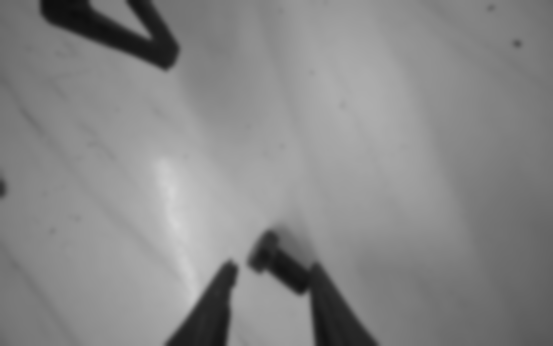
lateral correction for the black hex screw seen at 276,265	right by 6 millimeters
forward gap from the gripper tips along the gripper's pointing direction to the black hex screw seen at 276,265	19 millimeters
